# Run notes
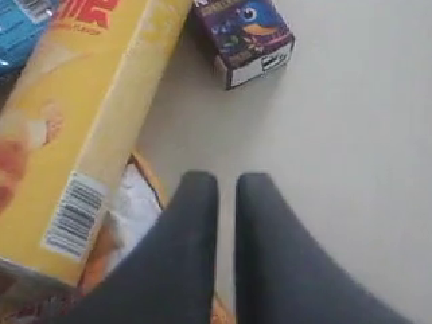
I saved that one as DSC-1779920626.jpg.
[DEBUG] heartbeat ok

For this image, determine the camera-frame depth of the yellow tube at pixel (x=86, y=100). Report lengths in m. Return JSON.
{"estimate_m": 0.311}
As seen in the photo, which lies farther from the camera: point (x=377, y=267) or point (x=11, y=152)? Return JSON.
{"estimate": "point (x=377, y=267)"}
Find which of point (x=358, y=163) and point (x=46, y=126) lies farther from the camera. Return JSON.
{"estimate": "point (x=358, y=163)"}
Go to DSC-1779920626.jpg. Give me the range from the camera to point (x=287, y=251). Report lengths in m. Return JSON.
{"estimate_m": 0.087}
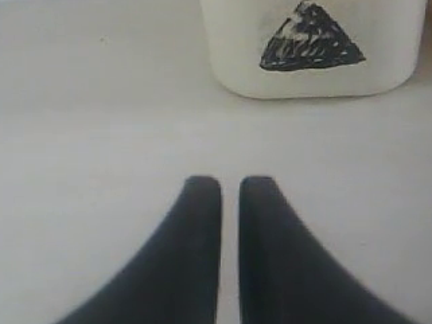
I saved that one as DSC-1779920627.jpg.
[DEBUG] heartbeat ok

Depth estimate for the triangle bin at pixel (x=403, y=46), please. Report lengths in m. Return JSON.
{"estimate_m": 0.450}
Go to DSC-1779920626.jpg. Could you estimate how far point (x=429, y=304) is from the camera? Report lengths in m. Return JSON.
{"estimate_m": 0.385}
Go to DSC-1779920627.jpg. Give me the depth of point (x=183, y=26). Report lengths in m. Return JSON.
{"estimate_m": 0.591}
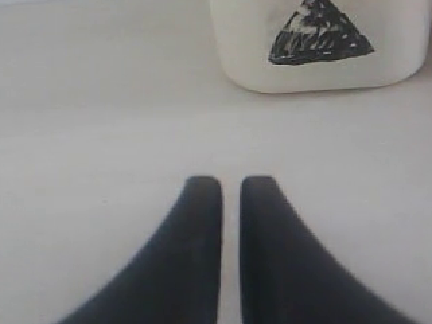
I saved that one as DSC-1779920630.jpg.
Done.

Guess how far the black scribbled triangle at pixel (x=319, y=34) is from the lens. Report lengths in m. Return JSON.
{"estimate_m": 0.436}
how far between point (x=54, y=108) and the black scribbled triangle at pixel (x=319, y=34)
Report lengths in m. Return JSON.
{"estimate_m": 0.209}
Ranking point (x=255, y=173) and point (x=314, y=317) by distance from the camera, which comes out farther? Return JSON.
{"estimate": "point (x=255, y=173)"}
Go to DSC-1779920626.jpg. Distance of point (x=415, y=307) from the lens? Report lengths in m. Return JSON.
{"estimate_m": 0.384}
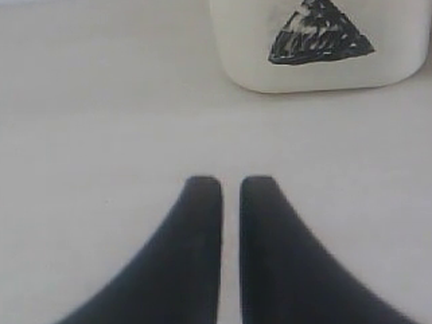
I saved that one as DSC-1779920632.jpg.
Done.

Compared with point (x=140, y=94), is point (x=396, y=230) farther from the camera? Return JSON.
{"estimate": false}
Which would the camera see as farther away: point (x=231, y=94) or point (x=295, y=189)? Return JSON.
{"estimate": "point (x=231, y=94)"}
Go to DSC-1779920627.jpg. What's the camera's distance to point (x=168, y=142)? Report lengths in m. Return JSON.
{"estimate_m": 0.458}
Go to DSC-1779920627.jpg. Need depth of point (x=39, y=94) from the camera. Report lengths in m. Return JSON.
{"estimate_m": 0.522}
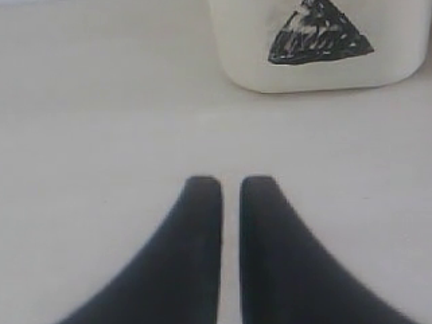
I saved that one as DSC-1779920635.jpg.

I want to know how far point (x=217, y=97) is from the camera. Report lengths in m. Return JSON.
{"estimate_m": 0.490}
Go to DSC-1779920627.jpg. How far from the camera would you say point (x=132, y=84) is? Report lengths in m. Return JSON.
{"estimate_m": 0.521}
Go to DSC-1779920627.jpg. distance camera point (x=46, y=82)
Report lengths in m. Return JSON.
{"estimate_m": 0.535}
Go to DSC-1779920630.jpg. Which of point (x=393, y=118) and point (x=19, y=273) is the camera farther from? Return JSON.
{"estimate": "point (x=393, y=118)"}
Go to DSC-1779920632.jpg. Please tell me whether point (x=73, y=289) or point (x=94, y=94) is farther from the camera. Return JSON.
{"estimate": "point (x=94, y=94)"}
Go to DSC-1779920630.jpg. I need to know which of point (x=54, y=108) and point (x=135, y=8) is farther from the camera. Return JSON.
{"estimate": "point (x=135, y=8)"}
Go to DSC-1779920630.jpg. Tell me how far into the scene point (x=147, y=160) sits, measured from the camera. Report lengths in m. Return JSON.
{"estimate_m": 0.443}
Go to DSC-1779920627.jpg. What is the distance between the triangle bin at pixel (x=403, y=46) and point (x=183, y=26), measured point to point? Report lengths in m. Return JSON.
{"estimate_m": 0.217}
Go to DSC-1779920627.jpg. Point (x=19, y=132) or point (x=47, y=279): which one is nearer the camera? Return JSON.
{"estimate": "point (x=47, y=279)"}
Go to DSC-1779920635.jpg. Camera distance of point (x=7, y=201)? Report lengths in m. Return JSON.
{"estimate_m": 0.430}
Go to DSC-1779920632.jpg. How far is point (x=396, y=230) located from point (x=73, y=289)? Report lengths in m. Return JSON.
{"estimate_m": 0.176}
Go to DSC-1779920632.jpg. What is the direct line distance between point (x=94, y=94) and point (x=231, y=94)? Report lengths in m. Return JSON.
{"estimate_m": 0.108}
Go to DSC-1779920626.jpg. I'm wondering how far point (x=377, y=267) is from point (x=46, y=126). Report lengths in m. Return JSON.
{"estimate_m": 0.204}
